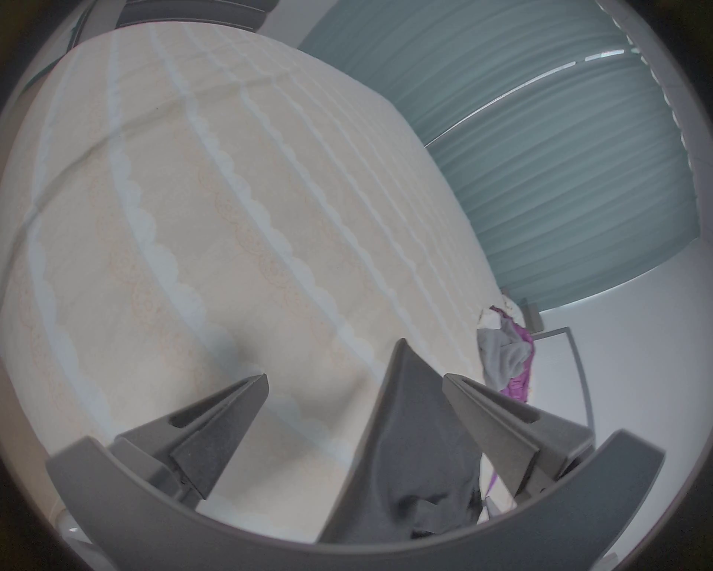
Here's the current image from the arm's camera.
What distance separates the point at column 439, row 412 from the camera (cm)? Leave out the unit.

18.9

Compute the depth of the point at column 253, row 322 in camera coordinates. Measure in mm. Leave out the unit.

112

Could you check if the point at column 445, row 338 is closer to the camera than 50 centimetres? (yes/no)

Yes

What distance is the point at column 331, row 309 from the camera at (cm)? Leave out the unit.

15.7

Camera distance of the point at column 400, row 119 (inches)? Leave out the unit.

32.1

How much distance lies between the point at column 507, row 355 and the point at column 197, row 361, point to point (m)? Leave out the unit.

0.551

